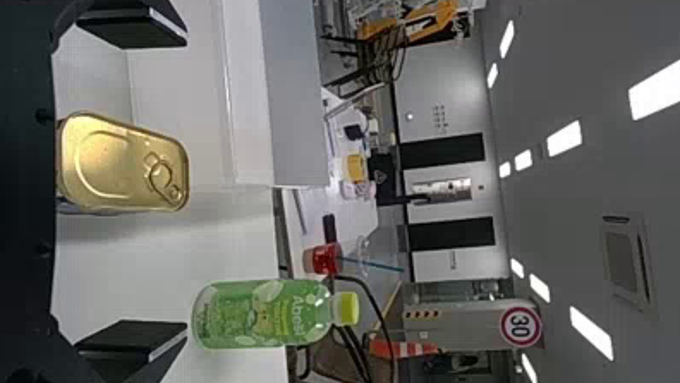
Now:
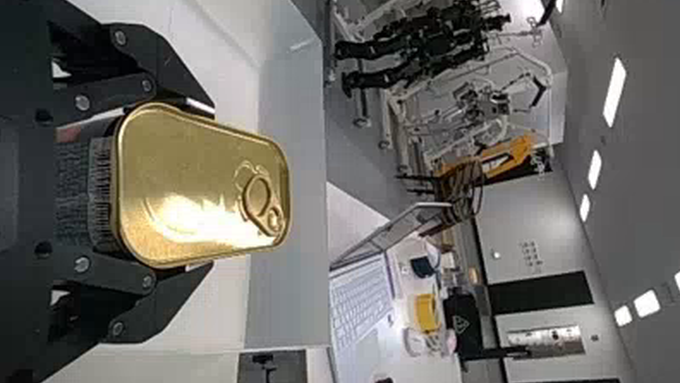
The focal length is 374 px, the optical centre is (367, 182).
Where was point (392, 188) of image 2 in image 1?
[319, 50]
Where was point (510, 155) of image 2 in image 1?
[434, 18]
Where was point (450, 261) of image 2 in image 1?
[375, 127]
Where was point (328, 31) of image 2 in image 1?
out of view
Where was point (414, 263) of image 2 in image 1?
[348, 129]
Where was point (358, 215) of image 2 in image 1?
hidden
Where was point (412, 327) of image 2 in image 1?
[346, 178]
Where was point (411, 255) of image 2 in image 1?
[345, 122]
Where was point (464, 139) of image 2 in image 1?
out of view
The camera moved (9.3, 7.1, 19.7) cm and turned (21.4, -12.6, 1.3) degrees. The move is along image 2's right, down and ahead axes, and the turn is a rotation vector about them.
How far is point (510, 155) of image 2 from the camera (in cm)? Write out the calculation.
In image 1: (434, 18)
Lens distortion: small
Without the rotation = (434, 18) rotated by (-21.4, 12.6, -1.3) degrees = (512, 160)
Parallax in y = 160 - 155 = 5 px, too small to triangulate
Depth by eye: about 534.8 cm
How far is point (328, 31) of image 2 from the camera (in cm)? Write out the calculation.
In image 1: out of view, so can't triangulate
Depth by eye: about 290.7 cm
